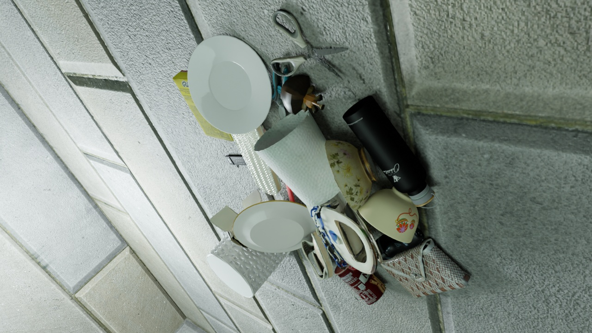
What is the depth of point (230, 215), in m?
1.108
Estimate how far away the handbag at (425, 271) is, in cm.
93.4
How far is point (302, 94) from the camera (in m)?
0.752
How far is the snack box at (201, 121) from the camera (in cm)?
102.1
